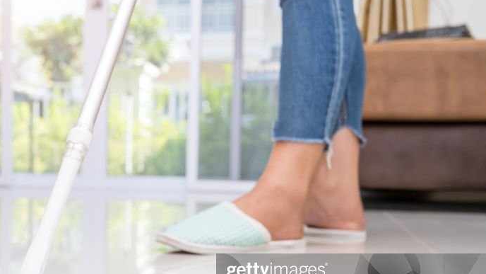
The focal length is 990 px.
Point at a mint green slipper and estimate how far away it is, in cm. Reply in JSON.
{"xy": [222, 232], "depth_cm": 160.5}
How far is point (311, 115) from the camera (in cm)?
158.9
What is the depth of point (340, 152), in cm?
179.3
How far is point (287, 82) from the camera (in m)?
1.61
